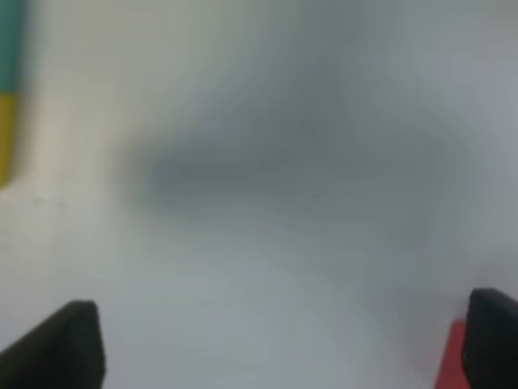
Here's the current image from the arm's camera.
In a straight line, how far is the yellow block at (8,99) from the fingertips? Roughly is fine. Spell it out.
fourteen centimetres
